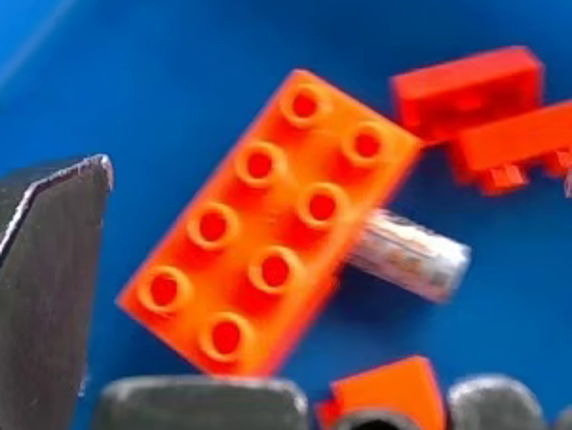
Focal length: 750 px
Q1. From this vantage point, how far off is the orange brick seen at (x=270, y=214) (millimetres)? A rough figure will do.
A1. 138 millimetres.

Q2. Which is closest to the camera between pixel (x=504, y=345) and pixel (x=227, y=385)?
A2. Pixel (x=227, y=385).

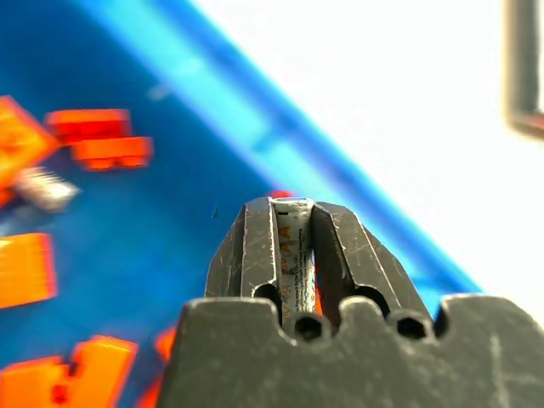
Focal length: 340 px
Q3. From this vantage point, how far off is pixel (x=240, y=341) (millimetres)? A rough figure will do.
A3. 47 millimetres.

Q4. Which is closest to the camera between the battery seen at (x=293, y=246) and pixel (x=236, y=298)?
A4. Pixel (x=236, y=298).

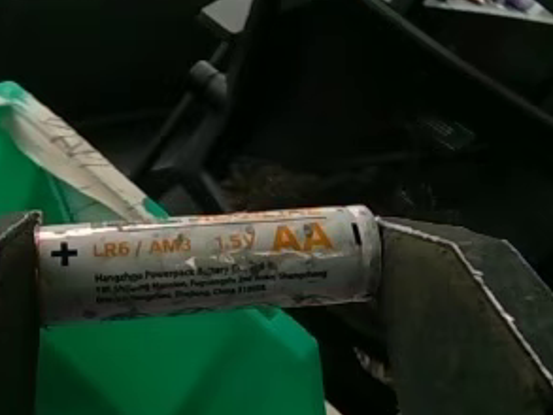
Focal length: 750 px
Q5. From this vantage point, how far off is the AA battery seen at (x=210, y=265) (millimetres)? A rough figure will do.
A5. 101 millimetres.

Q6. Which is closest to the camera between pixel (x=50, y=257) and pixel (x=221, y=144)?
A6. Pixel (x=50, y=257).

